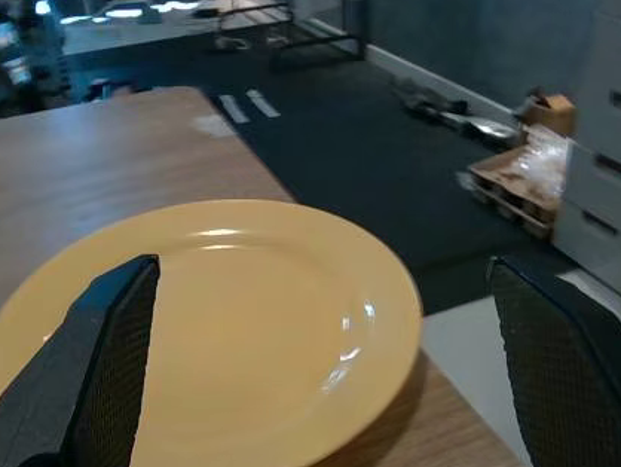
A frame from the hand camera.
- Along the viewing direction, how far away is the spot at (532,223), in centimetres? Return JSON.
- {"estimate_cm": 161.9}
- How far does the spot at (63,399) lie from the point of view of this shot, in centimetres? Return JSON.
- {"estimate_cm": 7.1}
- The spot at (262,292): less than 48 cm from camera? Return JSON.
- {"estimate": true}
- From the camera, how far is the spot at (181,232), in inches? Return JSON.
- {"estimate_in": 14.5}
